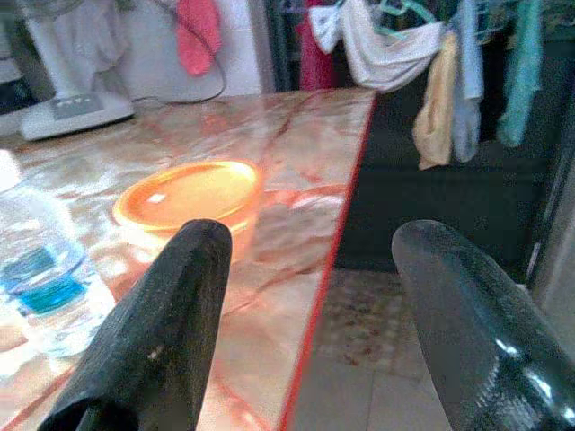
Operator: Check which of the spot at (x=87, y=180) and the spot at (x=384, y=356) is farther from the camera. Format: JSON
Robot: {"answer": "spot at (x=384, y=356)"}
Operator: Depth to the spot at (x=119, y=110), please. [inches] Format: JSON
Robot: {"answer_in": 32.1}
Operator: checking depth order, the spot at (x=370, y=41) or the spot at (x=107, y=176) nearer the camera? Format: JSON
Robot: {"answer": "spot at (x=107, y=176)"}
